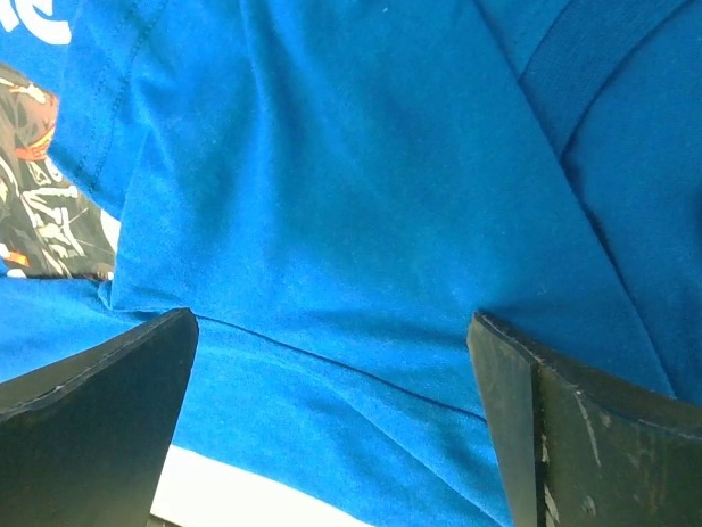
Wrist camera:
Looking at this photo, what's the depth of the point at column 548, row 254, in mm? 122 mm.
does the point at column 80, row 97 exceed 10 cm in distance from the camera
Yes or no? Yes.
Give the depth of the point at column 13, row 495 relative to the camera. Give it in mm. 72 mm.
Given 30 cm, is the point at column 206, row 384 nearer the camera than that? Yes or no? Yes.
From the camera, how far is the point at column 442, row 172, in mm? 127 mm.
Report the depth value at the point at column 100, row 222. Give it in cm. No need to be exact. 22 cm.
